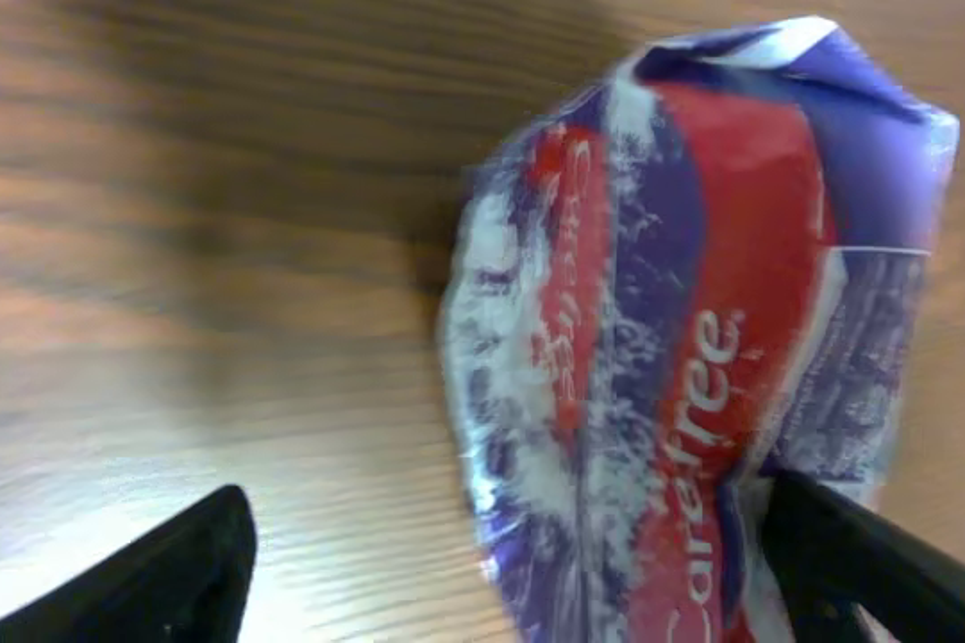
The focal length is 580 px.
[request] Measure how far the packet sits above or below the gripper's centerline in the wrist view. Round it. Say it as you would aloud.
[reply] Up by two inches.
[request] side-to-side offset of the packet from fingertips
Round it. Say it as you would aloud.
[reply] Right by two inches.
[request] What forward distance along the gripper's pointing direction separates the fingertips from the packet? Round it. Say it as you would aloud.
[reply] One inch.
